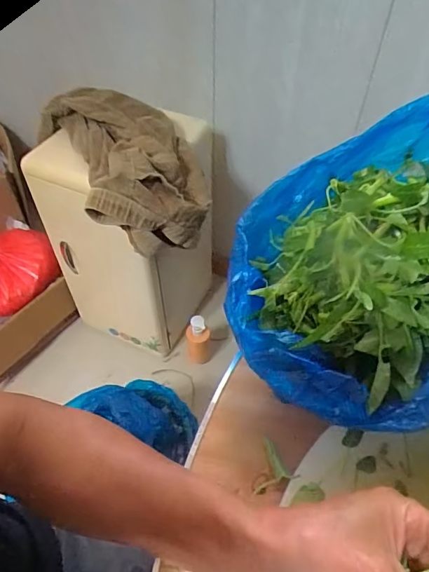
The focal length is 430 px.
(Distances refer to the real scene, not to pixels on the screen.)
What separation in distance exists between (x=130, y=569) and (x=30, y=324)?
0.87 meters

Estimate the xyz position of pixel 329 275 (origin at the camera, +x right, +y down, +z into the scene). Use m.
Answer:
(0.108, -0.010, 0.408)

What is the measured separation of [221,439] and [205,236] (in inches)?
40.03

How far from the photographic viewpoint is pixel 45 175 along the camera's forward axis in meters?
0.87

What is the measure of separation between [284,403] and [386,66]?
2.384 ft

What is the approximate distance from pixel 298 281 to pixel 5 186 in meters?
1.16

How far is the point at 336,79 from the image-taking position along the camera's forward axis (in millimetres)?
923

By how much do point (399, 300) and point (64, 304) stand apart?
1047 mm

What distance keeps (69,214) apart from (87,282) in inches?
9.48

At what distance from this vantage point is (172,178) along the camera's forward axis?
829 millimetres

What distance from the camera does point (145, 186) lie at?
29.45 inches

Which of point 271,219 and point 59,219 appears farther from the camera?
point 59,219

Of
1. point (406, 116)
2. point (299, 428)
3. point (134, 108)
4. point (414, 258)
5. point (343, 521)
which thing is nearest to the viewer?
point (343, 521)

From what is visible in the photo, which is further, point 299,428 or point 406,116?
point 406,116

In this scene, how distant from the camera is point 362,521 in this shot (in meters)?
0.26

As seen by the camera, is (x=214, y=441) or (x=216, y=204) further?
(x=216, y=204)

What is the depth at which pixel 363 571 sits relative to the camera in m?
0.24

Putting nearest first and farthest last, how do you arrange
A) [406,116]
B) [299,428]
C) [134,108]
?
[299,428], [406,116], [134,108]

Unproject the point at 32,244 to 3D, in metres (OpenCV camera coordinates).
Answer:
(-0.489, -0.110, 1.167)

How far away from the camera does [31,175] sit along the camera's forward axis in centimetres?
87.8

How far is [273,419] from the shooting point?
1.391ft

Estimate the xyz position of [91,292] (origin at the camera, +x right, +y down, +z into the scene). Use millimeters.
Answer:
(-324, 18, 1144)

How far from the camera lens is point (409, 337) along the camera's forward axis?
0.36m
